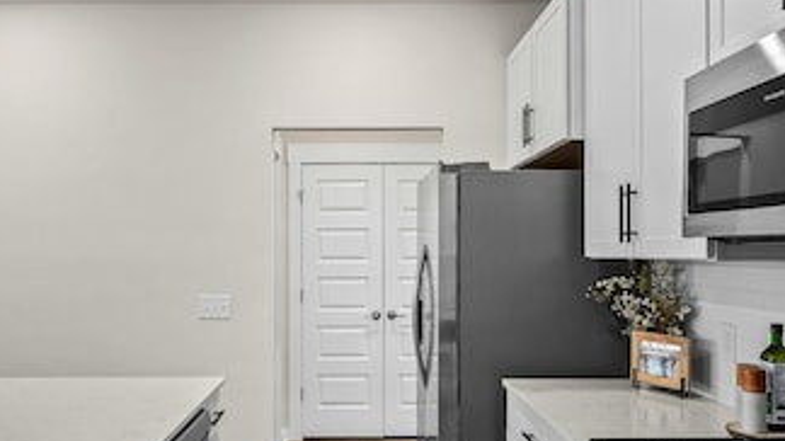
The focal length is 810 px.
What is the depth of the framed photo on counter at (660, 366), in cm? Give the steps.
Edges: (661, 333), (661, 390)
True size ≈ 19.0 cm
Apparent size = 390 - 333 = 57 px
Depth = focal length × true size / apparent size = 810 × 19.0 / 57 = 270.0 cm
